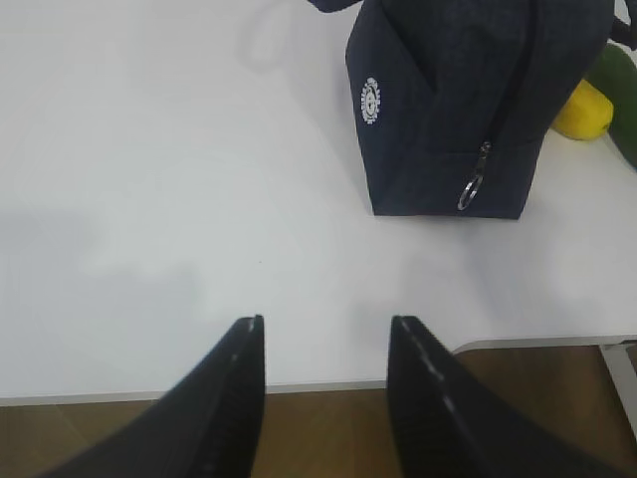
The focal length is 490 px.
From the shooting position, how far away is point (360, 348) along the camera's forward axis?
35.1 cm

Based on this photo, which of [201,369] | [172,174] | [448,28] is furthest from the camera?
[172,174]

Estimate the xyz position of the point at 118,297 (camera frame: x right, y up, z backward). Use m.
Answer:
(-0.145, -0.054, -0.356)

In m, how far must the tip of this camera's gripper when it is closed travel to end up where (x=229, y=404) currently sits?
0.042

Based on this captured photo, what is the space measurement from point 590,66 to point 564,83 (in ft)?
0.073

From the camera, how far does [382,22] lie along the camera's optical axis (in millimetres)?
370

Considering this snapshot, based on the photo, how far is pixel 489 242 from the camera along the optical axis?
411mm

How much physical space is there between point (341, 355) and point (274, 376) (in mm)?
50

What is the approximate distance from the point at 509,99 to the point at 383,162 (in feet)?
0.345

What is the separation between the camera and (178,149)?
1.433 feet

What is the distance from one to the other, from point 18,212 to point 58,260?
0.192 feet

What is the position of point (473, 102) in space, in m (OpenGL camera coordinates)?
(0.100, 0.078, -0.319)

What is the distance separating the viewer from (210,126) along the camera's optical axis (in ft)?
1.493

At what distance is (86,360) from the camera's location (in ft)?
1.083

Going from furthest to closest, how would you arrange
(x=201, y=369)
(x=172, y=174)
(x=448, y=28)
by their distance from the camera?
(x=172, y=174) → (x=448, y=28) → (x=201, y=369)

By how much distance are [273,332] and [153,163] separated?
18.6 cm

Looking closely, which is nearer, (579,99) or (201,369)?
(201,369)

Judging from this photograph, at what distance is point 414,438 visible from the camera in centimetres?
9.6

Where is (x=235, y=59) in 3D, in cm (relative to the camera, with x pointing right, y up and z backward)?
(-8.6, 17.0, -51.0)

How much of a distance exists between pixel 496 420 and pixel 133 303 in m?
0.323

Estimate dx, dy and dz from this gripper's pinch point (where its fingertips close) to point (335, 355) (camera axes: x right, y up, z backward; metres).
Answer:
(0.010, -0.062, -0.226)

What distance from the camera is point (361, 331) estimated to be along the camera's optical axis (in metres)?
0.358

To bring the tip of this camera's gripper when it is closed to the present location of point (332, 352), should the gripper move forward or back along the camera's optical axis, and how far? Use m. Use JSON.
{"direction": "forward", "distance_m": 0.227}

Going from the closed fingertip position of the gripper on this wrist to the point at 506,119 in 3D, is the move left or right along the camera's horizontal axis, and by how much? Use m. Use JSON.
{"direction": "right", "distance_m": 0.124}

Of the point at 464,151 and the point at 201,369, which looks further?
the point at 464,151

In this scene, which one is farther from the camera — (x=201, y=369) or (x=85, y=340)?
(x=85, y=340)

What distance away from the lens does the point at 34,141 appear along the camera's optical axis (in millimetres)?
429
